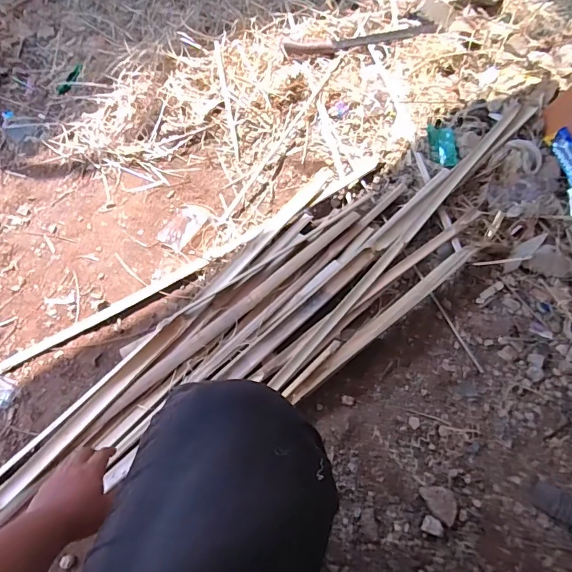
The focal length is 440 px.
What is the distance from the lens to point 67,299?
89.0 cm

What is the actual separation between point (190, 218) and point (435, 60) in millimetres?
708

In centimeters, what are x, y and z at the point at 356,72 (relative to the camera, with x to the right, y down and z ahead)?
(17.5, -52.9, 109.2)

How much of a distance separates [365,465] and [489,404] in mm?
251

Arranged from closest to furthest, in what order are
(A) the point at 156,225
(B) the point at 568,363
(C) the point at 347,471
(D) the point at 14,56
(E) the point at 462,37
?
(C) the point at 347,471, (B) the point at 568,363, (A) the point at 156,225, (E) the point at 462,37, (D) the point at 14,56

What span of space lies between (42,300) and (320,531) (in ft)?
2.496

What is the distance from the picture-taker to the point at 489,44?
1.178 metres

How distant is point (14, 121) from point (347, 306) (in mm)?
988

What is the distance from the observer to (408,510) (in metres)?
0.717

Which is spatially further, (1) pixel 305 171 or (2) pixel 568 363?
(1) pixel 305 171

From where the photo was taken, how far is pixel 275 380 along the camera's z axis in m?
0.779

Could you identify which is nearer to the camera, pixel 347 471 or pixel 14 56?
pixel 347 471

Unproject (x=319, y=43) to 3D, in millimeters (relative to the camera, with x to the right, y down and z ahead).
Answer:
(87, -626, 1138)

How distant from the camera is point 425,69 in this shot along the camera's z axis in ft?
3.515

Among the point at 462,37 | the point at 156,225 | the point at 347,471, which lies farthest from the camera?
the point at 462,37

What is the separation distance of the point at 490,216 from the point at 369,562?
0.694 meters

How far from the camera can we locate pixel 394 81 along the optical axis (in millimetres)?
1069

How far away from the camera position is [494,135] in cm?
96.6

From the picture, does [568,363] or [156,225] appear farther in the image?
[156,225]

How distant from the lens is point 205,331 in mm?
814

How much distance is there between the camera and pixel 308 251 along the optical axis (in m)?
0.897

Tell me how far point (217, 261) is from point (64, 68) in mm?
786

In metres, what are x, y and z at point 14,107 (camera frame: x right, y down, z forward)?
(-0.720, -0.473, 1.169)
